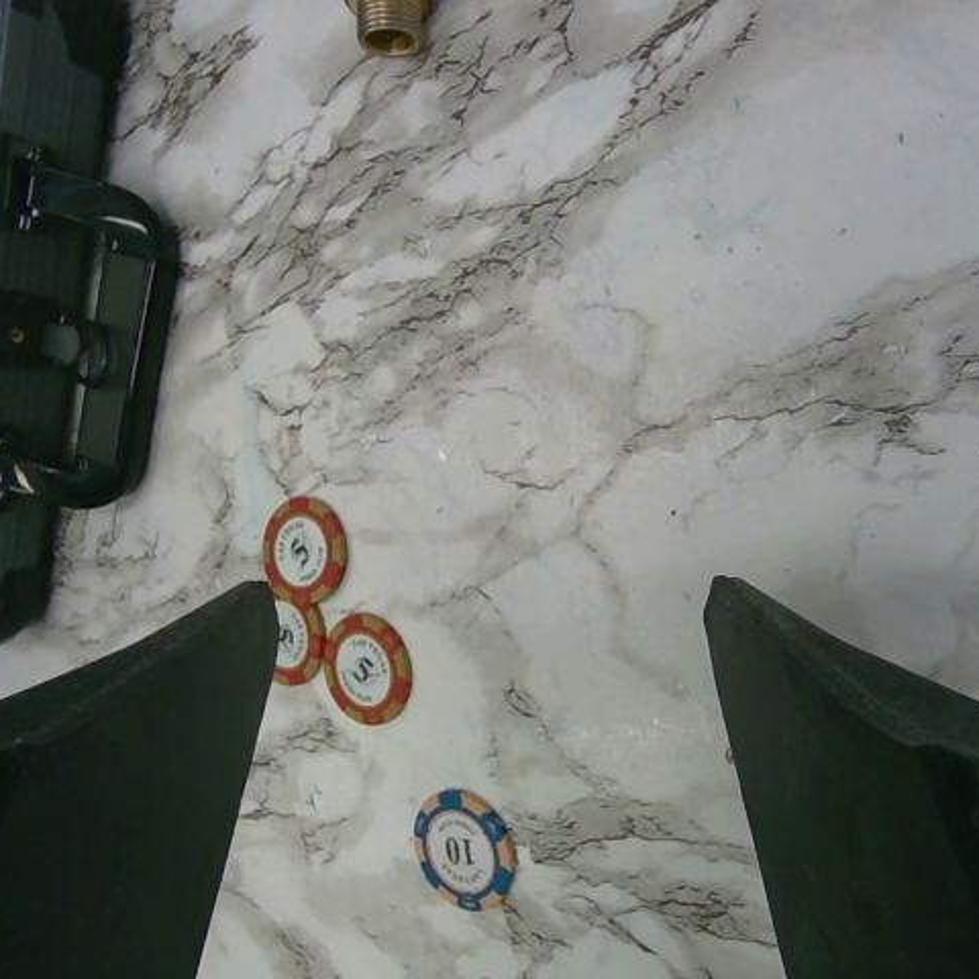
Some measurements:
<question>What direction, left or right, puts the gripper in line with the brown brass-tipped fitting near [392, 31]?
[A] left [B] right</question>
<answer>[A]</answer>
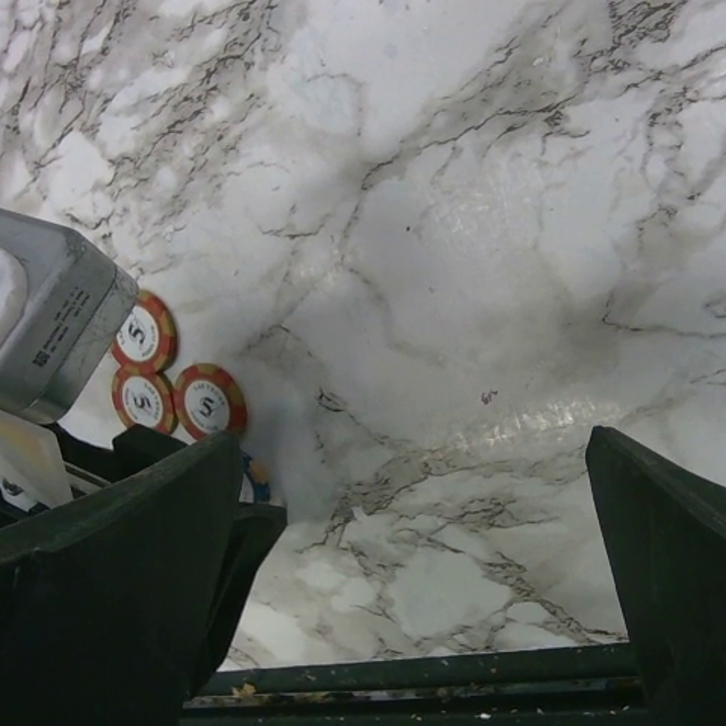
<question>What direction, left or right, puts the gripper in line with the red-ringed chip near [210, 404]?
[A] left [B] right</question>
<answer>[A]</answer>
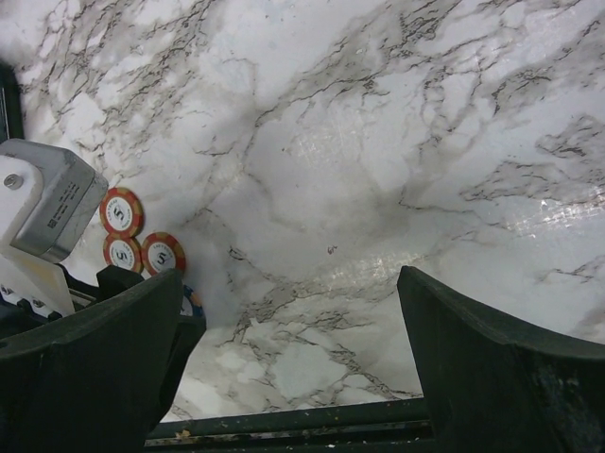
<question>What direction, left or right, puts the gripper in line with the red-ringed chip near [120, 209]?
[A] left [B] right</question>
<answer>[A]</answer>
